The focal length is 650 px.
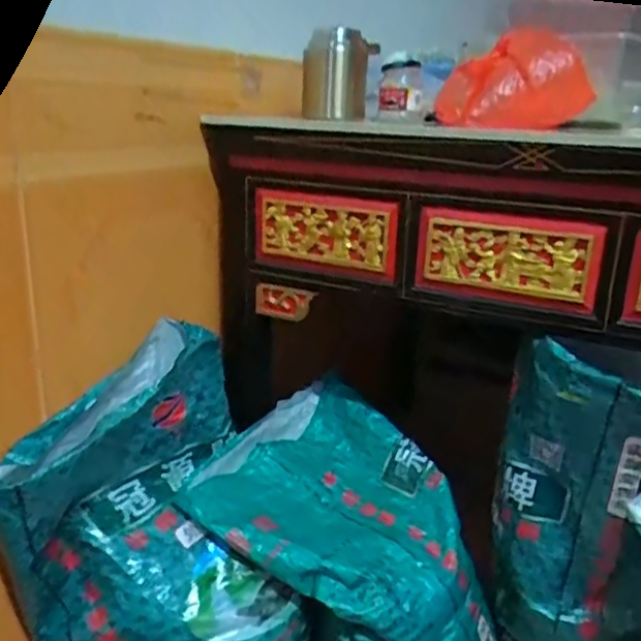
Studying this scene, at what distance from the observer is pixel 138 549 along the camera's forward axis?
950 mm

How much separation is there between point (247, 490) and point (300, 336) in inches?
12.28

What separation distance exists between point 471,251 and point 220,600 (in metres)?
0.62

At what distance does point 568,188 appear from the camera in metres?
0.80

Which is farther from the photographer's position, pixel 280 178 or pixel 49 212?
pixel 280 178

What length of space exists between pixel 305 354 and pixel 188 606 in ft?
1.65

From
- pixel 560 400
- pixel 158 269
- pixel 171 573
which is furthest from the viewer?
pixel 158 269

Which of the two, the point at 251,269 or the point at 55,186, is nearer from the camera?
the point at 55,186

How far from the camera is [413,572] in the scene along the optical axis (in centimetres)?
98.3

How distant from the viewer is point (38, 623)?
3.102 feet

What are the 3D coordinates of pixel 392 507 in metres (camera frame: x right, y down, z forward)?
(0.121, 0.315, 1.089)

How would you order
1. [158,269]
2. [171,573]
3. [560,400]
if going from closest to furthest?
1. [560,400]
2. [171,573]
3. [158,269]

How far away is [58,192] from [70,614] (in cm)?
60.3

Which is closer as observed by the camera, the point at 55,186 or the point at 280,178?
the point at 55,186

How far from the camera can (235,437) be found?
3.665 ft

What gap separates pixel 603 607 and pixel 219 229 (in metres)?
0.84

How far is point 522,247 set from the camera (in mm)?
872

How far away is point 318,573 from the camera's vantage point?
944 millimetres

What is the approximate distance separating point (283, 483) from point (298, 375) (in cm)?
26.9

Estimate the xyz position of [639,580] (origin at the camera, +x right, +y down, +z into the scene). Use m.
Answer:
(0.457, 0.373, 0.925)

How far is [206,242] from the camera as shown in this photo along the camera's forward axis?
1.10 metres

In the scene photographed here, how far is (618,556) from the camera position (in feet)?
3.03

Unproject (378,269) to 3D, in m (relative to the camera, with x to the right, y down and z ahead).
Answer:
(0.089, -0.078, 0.978)
